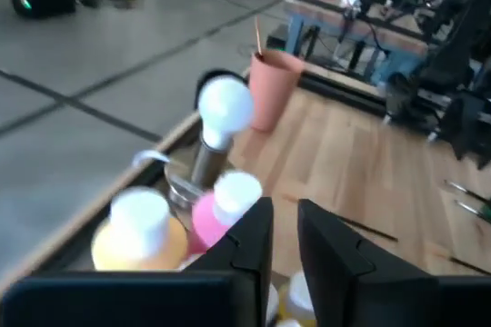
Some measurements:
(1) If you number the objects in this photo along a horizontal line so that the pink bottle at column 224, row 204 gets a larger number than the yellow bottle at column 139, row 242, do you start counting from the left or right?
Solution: left
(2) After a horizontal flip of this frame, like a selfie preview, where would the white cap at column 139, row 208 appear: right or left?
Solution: right
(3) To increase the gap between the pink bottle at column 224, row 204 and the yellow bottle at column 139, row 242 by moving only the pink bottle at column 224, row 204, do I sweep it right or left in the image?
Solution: right
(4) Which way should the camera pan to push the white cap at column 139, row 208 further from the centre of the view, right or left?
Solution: right
